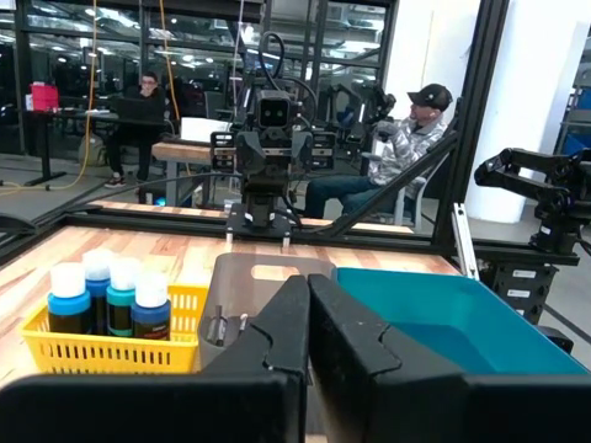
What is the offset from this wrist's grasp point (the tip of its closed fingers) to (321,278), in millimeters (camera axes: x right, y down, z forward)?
(2, -5, -7)

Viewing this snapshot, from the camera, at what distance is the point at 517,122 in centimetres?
396.9

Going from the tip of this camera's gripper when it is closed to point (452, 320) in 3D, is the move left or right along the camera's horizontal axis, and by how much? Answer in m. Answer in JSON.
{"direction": "right", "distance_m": 0.198}

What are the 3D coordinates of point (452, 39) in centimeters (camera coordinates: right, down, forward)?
(135.0, -156.8, 351.0)

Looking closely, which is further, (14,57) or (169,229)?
(14,57)

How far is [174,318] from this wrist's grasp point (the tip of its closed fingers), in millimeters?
361

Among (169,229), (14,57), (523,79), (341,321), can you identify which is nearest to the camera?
(341,321)

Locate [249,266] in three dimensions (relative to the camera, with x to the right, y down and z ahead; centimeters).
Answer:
(-5.6, 5.4, 47.4)

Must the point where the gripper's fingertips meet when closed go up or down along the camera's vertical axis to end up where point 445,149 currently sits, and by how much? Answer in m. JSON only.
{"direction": "up", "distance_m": 0.152}

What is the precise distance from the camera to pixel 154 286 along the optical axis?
332 millimetres

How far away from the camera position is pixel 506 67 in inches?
151.69

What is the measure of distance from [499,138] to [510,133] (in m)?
0.112

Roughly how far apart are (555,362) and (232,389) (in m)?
0.429

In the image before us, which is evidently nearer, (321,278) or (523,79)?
(321,278)

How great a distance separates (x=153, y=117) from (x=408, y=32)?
8.423ft

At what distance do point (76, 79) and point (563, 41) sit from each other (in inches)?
200.12

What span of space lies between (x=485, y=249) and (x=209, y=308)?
61.3cm

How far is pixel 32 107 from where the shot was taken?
13.184ft

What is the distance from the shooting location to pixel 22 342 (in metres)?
0.387

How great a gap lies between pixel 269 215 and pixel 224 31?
460.5 centimetres

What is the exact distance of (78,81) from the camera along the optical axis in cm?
454.3

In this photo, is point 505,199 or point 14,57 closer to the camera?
point 505,199

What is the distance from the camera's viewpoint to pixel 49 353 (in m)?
0.320

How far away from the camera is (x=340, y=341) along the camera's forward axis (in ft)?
0.238

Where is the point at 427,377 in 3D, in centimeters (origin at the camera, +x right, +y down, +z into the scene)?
(1.8, 2.2, 5.6)

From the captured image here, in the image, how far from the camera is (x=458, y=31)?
3.495 meters

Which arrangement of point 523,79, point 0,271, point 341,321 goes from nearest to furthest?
1. point 341,321
2. point 0,271
3. point 523,79
